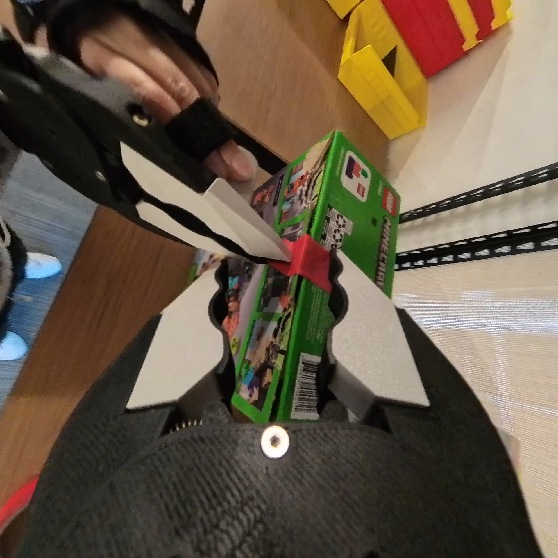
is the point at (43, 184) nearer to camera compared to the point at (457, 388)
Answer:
no
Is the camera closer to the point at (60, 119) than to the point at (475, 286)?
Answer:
yes
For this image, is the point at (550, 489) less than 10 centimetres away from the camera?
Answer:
no
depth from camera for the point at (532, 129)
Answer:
47.6 centimetres
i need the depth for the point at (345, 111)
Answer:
63.4 centimetres
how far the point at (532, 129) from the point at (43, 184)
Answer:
179.7 centimetres
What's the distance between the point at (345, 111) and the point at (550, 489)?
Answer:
83.0 centimetres
